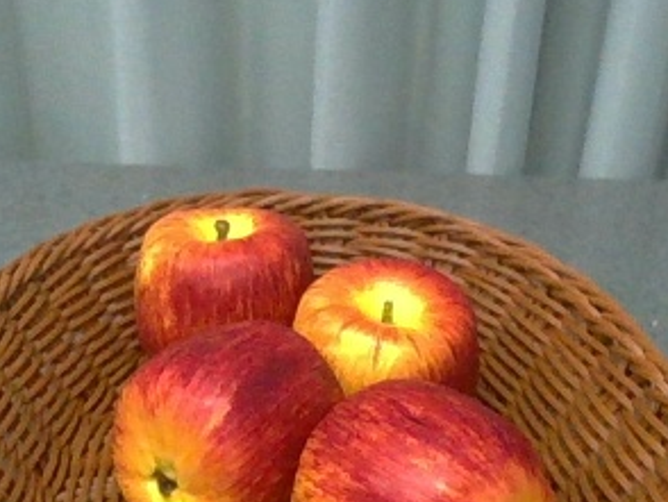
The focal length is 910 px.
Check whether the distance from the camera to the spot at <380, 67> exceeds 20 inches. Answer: Yes
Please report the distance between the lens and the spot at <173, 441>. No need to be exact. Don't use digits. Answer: Ten inches
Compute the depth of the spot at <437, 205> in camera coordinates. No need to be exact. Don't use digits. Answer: Twenty-four inches
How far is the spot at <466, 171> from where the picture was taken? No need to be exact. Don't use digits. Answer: Twenty-six inches
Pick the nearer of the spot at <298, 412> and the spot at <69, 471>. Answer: The spot at <298, 412>
